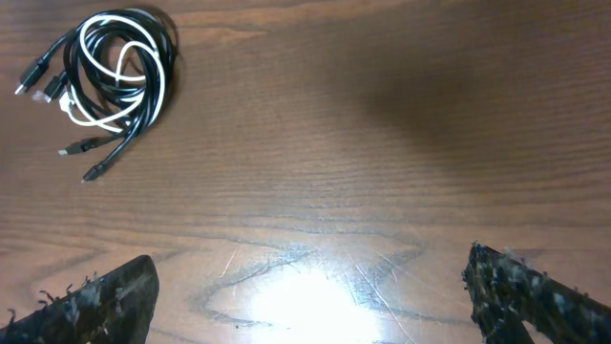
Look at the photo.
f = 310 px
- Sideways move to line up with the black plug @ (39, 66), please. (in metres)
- Left: 0.26 m.
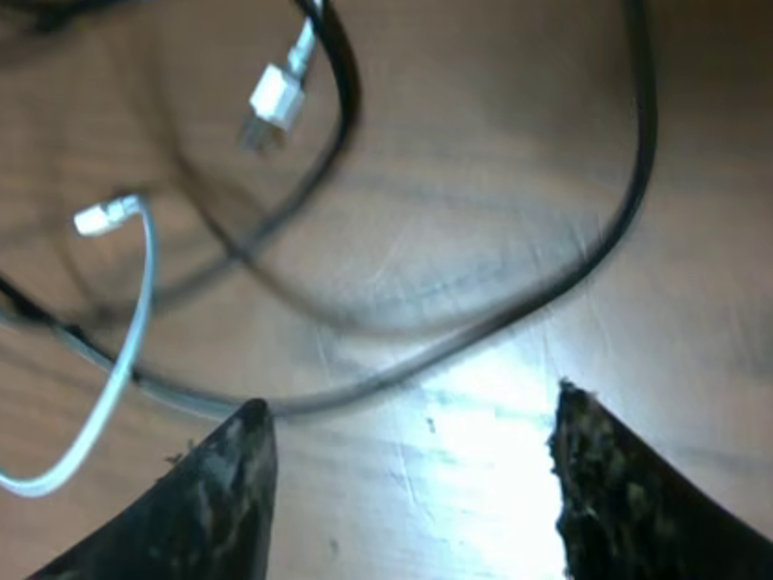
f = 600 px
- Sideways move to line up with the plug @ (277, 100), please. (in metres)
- Left: 0.04 m.
